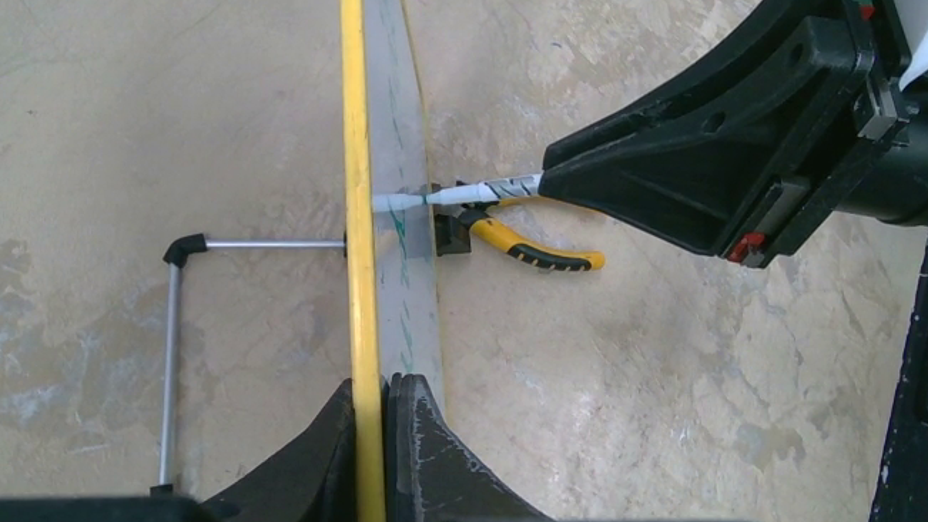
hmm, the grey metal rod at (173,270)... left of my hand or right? left
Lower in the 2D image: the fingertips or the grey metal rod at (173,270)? the fingertips
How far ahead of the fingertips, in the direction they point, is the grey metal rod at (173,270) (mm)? 153
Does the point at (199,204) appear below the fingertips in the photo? no
